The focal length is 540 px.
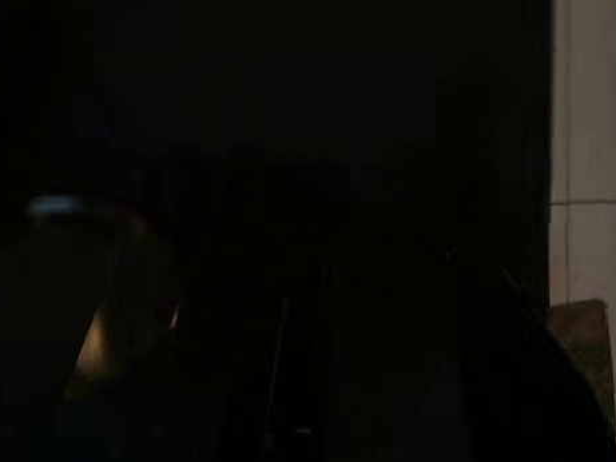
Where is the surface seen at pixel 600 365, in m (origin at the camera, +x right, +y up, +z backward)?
(0.383, -0.175, -0.692)

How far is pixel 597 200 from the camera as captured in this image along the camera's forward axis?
2.229ft

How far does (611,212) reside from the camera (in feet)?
2.241

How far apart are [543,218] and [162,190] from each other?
46.5 centimetres

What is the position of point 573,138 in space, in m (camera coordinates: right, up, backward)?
(0.345, 0.121, -0.670)

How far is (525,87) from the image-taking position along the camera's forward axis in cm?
66.0

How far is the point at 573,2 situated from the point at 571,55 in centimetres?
6.9

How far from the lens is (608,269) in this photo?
687 mm

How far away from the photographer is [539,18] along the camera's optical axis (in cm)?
65.3

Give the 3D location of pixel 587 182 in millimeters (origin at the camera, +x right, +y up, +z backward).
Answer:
(364, 64, -676)

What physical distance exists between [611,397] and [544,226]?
246mm

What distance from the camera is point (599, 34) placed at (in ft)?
2.184

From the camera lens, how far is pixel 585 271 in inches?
26.86

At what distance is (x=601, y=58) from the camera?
2.188ft

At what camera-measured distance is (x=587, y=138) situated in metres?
0.672
